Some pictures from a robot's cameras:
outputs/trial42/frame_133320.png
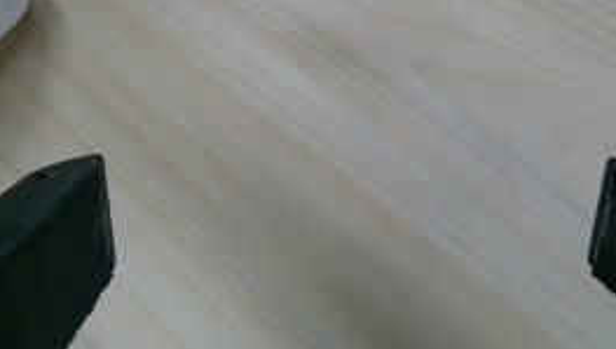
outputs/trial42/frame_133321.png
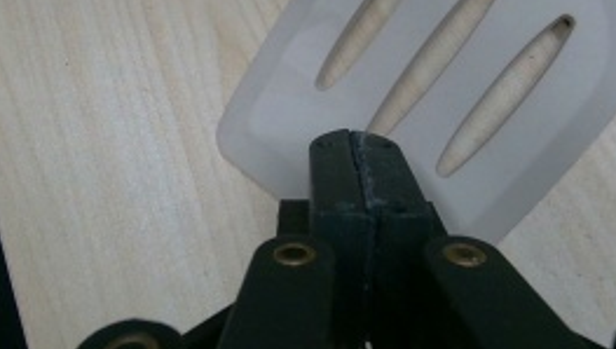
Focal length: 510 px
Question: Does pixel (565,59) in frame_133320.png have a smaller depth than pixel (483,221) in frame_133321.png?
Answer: No.

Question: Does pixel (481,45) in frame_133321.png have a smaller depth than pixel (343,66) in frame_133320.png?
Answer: Yes.

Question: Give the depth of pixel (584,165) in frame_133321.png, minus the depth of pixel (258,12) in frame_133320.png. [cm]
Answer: -10.3 cm.

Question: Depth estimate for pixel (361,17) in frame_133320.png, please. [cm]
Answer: Approx. 20.9 cm.

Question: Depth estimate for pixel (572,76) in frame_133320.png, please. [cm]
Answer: Approx. 19.0 cm.

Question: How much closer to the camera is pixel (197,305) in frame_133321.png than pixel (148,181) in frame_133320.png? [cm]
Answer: 8.1 cm.

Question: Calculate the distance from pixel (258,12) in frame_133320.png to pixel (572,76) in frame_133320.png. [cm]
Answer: Approx. 12.8 cm.

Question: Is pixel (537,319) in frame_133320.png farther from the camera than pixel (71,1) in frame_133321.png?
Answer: Yes.

